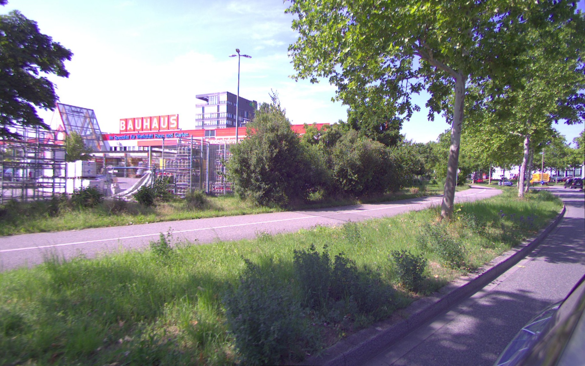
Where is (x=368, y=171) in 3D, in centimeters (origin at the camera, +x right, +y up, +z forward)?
(444, 43, 1681)

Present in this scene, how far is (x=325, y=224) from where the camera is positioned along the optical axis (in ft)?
27.7

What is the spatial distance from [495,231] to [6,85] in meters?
15.4

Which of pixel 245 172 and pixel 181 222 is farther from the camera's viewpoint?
pixel 245 172

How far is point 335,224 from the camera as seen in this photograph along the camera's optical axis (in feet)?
29.2

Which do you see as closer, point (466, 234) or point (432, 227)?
point (466, 234)

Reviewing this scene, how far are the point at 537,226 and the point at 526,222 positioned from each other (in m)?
0.26

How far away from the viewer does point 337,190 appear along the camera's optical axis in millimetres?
16743

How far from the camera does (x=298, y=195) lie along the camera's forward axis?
14608 mm

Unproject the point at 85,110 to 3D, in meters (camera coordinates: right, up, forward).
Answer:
(-45.77, 14.90, 68.04)

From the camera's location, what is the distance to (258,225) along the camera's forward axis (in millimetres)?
8717

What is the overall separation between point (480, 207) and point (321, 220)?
728 cm

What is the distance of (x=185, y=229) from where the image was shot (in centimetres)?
791

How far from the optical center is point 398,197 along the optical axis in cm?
1989

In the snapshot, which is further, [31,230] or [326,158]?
[326,158]

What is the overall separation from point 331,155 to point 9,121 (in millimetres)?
14876

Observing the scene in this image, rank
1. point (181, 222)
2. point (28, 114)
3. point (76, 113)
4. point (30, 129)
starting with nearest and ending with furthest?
point (181, 222), point (28, 114), point (30, 129), point (76, 113)

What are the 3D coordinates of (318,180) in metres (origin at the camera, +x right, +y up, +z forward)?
(1.40, -0.04, 14.31)

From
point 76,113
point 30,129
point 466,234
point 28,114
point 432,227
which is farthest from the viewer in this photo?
point 76,113

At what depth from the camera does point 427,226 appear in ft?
27.1

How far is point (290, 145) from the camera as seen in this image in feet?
45.7

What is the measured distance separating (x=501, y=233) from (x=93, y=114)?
81.1m

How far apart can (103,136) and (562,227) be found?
7752 centimetres
